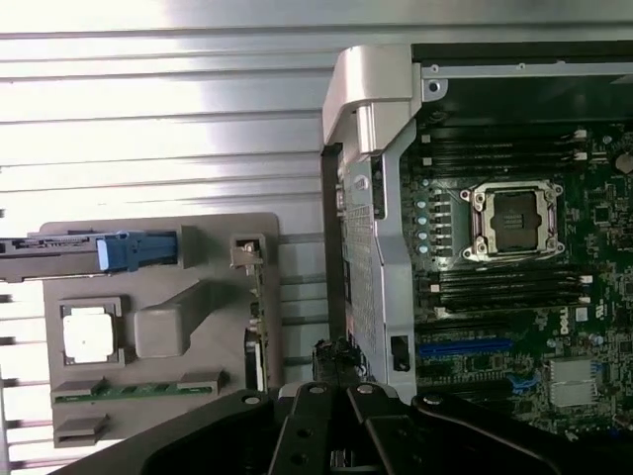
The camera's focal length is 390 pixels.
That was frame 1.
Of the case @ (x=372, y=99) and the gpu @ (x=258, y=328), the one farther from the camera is the gpu.
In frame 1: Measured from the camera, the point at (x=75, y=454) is 37.1 cm away.
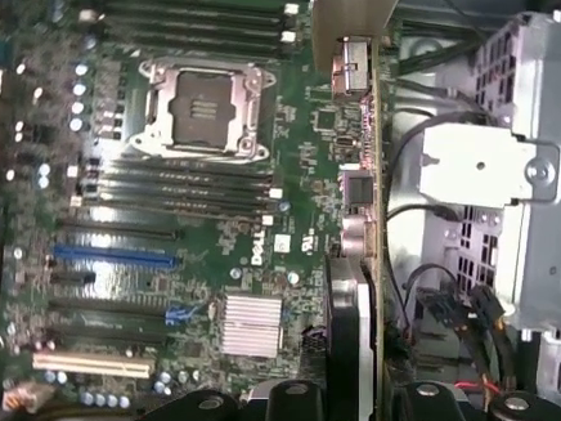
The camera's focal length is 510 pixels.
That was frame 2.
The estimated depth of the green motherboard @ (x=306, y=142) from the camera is 38.5 cm.
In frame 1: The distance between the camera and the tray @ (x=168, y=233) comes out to 31.9 cm.
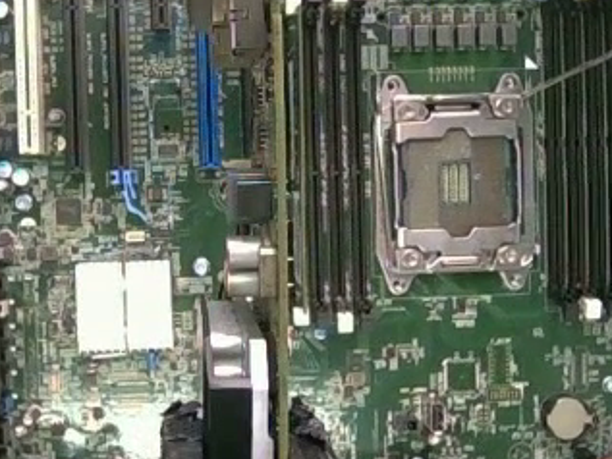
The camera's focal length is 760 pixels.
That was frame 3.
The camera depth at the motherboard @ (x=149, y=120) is 34.9 cm.
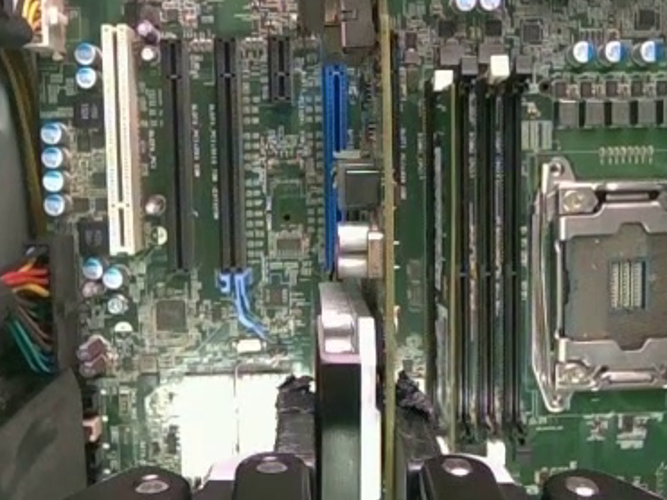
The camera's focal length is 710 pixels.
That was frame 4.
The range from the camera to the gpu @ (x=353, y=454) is 13.6 cm.
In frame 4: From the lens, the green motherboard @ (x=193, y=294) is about 28.2 cm away.
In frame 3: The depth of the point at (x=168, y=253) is 35.3 cm.
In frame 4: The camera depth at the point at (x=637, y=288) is 28.7 cm.
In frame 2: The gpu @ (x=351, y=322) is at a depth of 13.3 cm.
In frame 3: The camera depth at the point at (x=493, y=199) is 37.3 cm.
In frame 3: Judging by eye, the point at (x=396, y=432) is 37.5 cm from the camera.
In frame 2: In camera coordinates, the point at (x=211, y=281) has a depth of 39.3 cm.
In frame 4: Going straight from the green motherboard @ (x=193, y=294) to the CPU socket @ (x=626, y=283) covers 17.3 cm.
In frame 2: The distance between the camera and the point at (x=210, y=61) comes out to 38.6 cm.
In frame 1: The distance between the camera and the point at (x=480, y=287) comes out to 36.8 cm.
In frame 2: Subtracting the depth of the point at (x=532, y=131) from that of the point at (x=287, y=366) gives 9.5 cm.
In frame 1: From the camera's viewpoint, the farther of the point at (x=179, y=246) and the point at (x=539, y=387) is the point at (x=539, y=387).
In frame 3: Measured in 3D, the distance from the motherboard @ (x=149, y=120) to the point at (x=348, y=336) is 13.9 cm.
